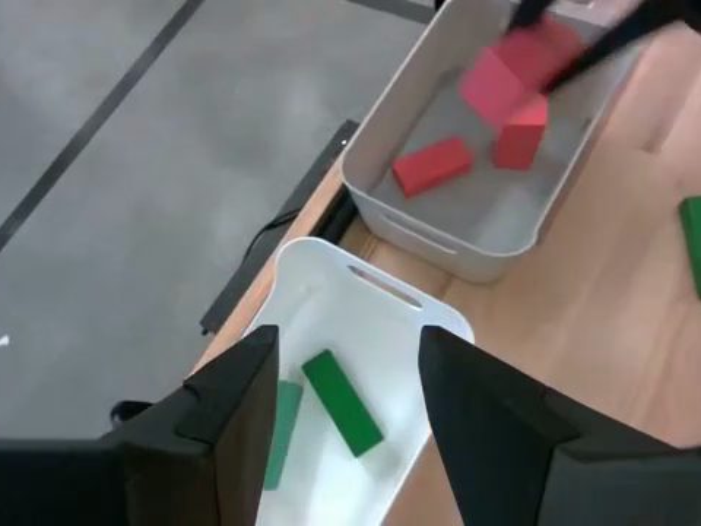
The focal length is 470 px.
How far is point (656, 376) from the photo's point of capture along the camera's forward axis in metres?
0.326

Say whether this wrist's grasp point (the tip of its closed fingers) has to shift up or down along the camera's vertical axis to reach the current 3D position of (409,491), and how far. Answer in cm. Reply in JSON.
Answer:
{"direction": "down", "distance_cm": 13.3}

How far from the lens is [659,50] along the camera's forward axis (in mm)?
420

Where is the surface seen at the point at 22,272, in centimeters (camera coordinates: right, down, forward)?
(-102.5, 3.0, 139.3)

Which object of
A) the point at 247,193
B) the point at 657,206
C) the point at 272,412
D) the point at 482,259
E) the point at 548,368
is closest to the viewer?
the point at 272,412

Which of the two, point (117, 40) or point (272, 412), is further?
point (117, 40)

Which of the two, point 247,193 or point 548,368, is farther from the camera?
point 247,193

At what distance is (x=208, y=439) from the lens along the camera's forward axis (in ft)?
0.187

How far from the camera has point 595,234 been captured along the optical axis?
36.8 centimetres

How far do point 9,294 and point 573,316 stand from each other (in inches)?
62.49

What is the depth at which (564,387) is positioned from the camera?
1.084ft

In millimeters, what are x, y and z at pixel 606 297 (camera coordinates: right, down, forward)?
(181, 25, 349)

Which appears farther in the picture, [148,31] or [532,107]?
[148,31]

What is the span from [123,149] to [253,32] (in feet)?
1.994

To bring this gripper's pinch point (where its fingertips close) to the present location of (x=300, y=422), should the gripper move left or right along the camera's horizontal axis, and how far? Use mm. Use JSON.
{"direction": "left", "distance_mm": 39}

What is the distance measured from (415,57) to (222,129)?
1249 millimetres

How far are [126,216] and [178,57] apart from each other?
0.633 metres

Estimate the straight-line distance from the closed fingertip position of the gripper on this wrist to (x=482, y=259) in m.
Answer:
0.212

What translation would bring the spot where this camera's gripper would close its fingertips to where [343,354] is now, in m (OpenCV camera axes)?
(-0.007, 0.049, 0.248)

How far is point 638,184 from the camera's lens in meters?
0.378

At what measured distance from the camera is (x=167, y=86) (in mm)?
1591

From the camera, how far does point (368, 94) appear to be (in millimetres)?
1461

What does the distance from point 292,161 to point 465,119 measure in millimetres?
1039

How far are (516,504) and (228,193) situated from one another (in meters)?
1.402

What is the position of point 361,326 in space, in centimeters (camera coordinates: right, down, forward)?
(0.8, 4.9, 36.3)

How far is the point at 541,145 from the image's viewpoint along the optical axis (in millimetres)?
397

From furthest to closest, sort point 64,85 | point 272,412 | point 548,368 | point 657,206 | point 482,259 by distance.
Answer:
point 64,85 > point 657,206 > point 548,368 > point 482,259 > point 272,412
